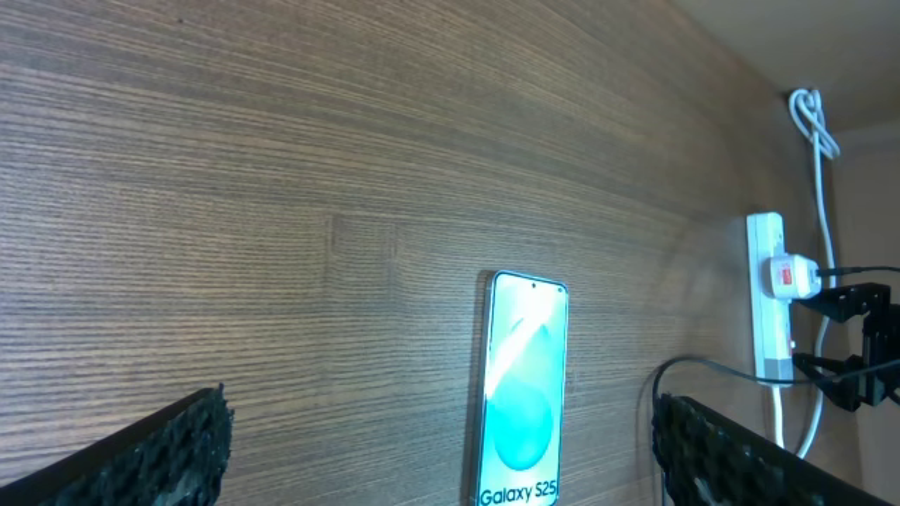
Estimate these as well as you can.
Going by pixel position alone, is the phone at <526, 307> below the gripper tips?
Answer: No.
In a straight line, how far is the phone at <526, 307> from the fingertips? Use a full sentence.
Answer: Measured from the fingertips, the phone at <526, 307> is 20.3 centimeters away.
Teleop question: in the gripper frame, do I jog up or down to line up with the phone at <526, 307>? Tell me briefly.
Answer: Move the gripper down.
